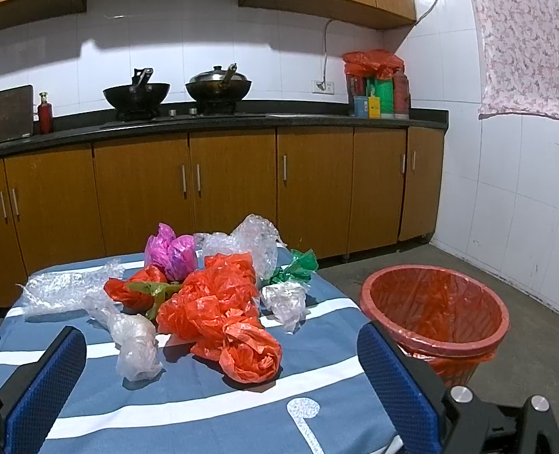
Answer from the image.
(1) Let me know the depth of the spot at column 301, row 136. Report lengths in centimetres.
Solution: ~140.5 cm.
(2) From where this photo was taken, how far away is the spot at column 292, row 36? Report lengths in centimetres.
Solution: ~179.8 cm.
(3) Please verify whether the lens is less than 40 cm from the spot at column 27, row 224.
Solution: No.
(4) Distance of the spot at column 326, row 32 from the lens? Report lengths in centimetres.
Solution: ~187.8 cm.
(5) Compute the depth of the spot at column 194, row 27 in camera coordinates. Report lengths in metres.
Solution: ~1.549 m.
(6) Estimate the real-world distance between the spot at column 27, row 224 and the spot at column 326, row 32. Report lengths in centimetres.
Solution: ~203.3 cm.
